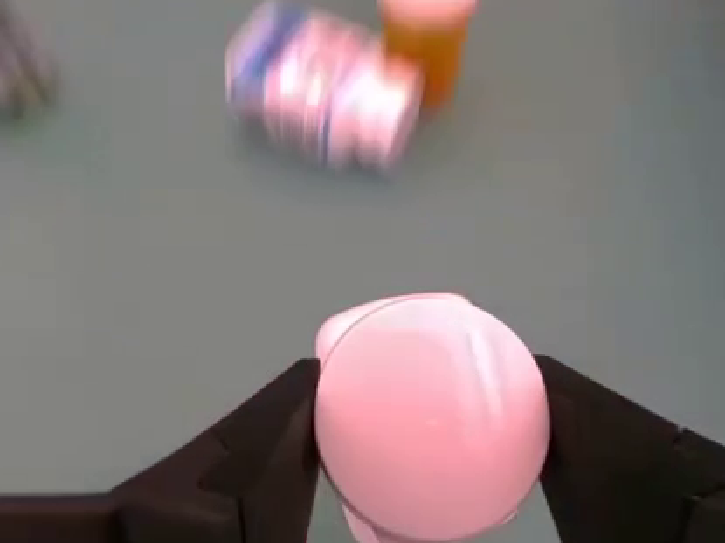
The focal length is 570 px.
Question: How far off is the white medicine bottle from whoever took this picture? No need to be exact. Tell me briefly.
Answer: Roughly 3 inches.

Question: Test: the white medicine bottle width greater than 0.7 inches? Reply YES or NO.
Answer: YES

